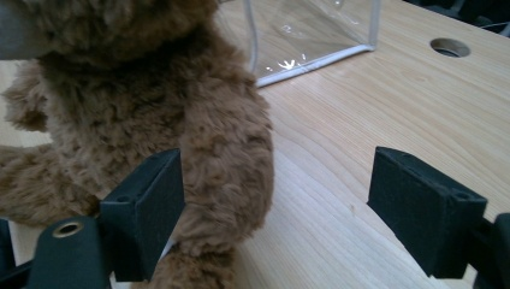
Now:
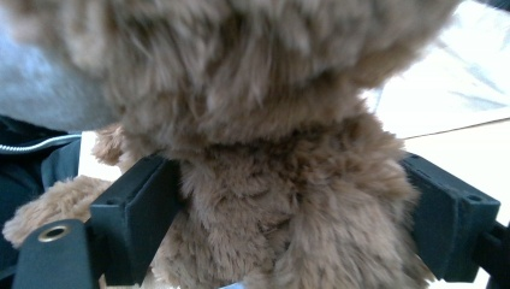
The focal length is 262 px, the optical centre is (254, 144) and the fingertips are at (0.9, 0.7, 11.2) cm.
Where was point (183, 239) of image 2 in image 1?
[114, 146]
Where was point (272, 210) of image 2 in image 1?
[170, 106]
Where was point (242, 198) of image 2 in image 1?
[148, 102]
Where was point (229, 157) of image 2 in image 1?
[132, 73]
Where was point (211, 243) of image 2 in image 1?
[135, 143]
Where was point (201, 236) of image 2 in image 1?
[127, 140]
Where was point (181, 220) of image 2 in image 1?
[107, 130]
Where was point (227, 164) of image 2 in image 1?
[133, 79]
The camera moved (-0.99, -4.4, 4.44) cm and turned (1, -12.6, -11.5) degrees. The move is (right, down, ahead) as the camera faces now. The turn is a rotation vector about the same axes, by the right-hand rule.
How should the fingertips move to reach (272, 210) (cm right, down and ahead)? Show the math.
In image 1: (170, 106)
Lens distortion: small
Corrected for the turn = (170, 106) rotated by (-1, 12.6, 11.5) degrees = (238, 102)
Shift in y = 102 − 210 = -108 px
Pixels from centre = 102 − 144 = -42 px
Depth = (focal length × move down − pixels from centre × move ahead) ÷ shift = (262 × (-4.4) − (-42) × 4.44) ÷ (-108) = (-1152.8 − (-186.48)) ÷ (-108) = -966.32 ÷ (-108) = 8.9 cm
Right of the camera = (x − centre x) × depth ÷ focal length = (272 − 254) × 8.9 ÷ 262 = 0.6 cm
Down from the camera = (y − centre y) × depth ÷ focal length = (210 − 144) × 8.9 ÷ 262 = 2.2 cm
Offset = (right, down, depth) − fingertips = (0.6, 2.2, 8.9) − (0.9, 0.7, 11.2) = (-0.3, 1.5, -2.3) cm
Would the fingertips close on that exact spot? maybe
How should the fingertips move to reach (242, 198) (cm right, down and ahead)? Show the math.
In image 1: (148, 102)
Lens distortion: small
Corrected for the turn = (148, 102) rotated by (-1, 12.6, 11.5) degrees = (220, 95)
Shift in y = 95 − 198 = -103 px
Pixels from centre = 95 − 144 = -49 px
Depth = (focal length × move down − pixels from centre × move ahead) ÷ shift = (262 × (-4.4) − (-49) × 4.44) ÷ (-103) = (-1152.8 − (-217.56)) ÷ (-103) = -935.24 ÷ (-103) = 9.1 cm
Right of the camera = (x − centre x) × depth ÷ focal length = (242 − 254) × 9.1 ÷ 262 = -0.4 cm
Down from the camera = (y − centre y) × depth ÷ focal length = (198 − 144) × 9.1 ÷ 262 = 1.9 cm
Offset = (right, down, depth) − fingertips = (-0.4, 1.9, 9.1) − (0.9, 0.7, 11.2) = (-1.3, 1.2, -2.1) cm
Would the fingertips close on that exact spot? yes
